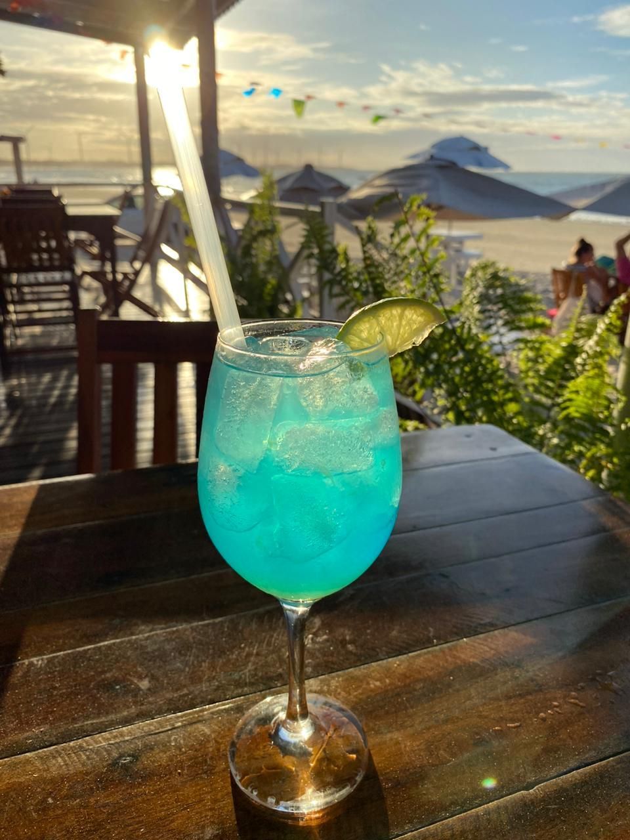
(1) How wide is the wine glass, for grasping purposes? (Unit: mm)
Solution: Close to 77 millimetres.
(2) Measure the width of the white straw from the image. (Unit: mm)
Solution: Roughly 10 millimetres.
(3) Check the length of the wine glass. (Unit: mm)
Solution: Somewhere around 202 millimetres.
(4) Roughly how long would you say the lime wedge is? (Unit: mm)
Solution: It measures roughly 46 millimetres.
(5) Could you estimate how far the white straw is from the camera? (Unit: mm)
Solution: Its depth is about 363 millimetres.
